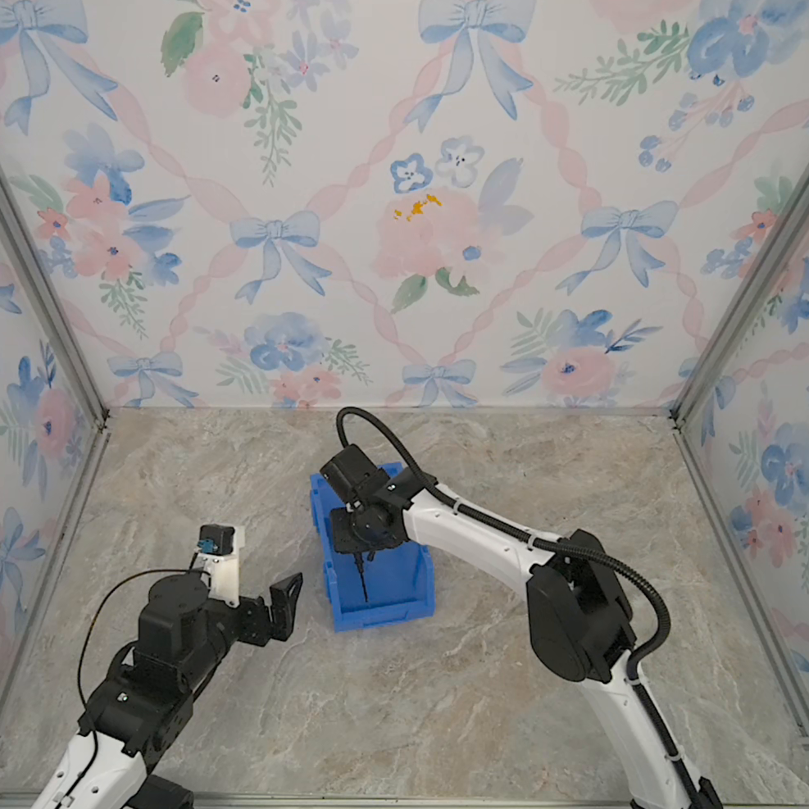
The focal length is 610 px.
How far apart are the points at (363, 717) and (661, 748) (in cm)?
38.6
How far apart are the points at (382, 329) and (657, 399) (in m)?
0.59
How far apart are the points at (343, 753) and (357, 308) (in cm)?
71.7
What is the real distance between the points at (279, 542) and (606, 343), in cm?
70.2
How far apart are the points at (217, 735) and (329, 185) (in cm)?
81.3
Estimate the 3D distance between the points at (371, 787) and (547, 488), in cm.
59.2
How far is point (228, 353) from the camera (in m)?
1.16
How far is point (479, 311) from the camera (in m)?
1.09
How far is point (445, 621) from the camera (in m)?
0.95
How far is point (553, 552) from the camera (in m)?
0.60
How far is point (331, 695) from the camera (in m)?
0.88
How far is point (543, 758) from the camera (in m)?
0.82
